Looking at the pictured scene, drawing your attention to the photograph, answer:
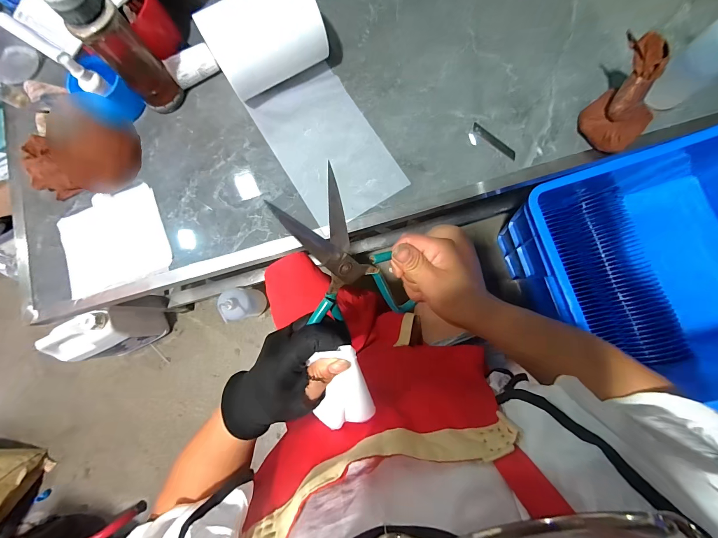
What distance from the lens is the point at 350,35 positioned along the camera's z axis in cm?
62.1

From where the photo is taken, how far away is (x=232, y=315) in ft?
2.63

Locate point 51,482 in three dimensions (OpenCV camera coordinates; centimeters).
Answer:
(-92.7, 64.3, 92.4)

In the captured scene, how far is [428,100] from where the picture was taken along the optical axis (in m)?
0.60

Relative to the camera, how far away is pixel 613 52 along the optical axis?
1.930ft

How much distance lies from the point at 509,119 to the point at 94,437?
4.699 ft

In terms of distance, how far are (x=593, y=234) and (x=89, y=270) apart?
1.15 m

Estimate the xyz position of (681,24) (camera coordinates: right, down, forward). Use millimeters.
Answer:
(612, -465, 582)

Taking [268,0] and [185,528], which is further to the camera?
[268,0]

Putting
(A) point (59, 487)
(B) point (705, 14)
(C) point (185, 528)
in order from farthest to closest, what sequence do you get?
(A) point (59, 487)
(B) point (705, 14)
(C) point (185, 528)

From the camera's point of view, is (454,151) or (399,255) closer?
(399,255)

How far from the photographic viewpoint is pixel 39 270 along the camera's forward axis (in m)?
0.59

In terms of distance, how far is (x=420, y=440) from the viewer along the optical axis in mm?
243

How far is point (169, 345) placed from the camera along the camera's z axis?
98.9 cm

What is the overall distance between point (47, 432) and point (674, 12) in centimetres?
188.9

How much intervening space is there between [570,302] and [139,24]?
97.6 centimetres

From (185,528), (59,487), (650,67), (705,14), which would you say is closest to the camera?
(185,528)

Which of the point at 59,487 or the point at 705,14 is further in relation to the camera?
the point at 59,487

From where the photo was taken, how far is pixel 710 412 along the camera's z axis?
0.26 m

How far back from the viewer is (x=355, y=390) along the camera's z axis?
0.870 feet

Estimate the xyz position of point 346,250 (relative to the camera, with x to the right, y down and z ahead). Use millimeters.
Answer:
(-10, -15, 247)

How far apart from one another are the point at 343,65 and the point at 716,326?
1.26 m

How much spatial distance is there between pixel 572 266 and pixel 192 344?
1.16 m
